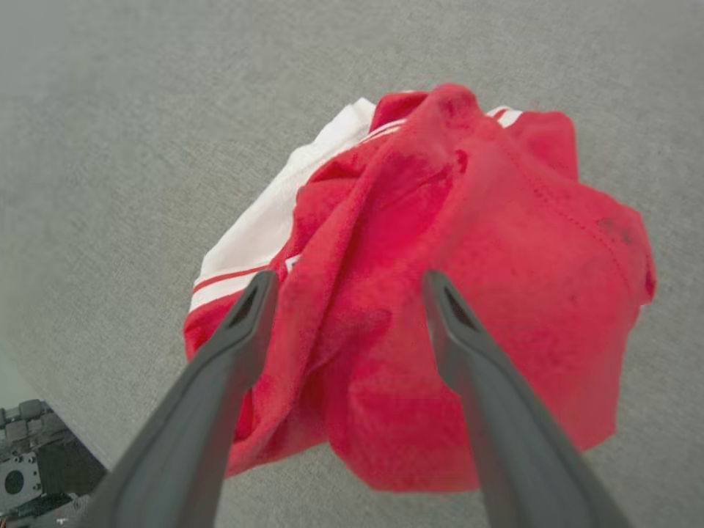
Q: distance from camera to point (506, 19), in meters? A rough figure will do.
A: approx. 0.25 meters
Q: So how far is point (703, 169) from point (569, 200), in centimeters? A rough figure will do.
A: approx. 14 centimeters
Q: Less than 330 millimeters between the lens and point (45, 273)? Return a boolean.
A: true
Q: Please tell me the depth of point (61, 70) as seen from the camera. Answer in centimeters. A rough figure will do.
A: approx. 27 centimeters
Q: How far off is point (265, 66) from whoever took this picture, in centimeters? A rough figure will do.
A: approx. 24 centimeters
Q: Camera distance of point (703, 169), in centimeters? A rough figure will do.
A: approx. 19 centimeters
